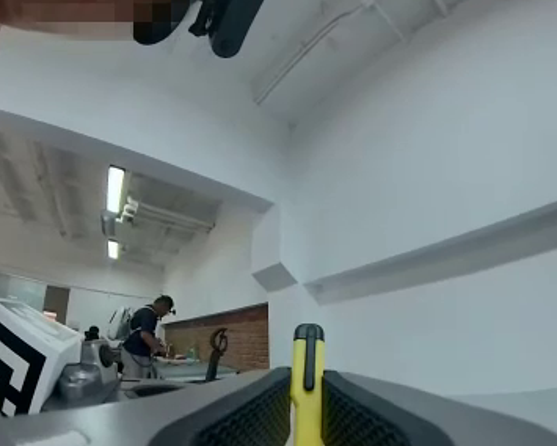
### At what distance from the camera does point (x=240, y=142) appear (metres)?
Estimated at 2.075 m.

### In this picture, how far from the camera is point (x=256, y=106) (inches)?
93.0 in from the camera.

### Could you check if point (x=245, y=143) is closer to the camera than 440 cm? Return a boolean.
True

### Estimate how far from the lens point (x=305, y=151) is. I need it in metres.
That's 2.208 m.

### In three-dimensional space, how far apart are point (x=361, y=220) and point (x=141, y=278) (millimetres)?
Just about 7411 mm.

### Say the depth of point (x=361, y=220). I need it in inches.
Roughly 55.9 in from the viewpoint.

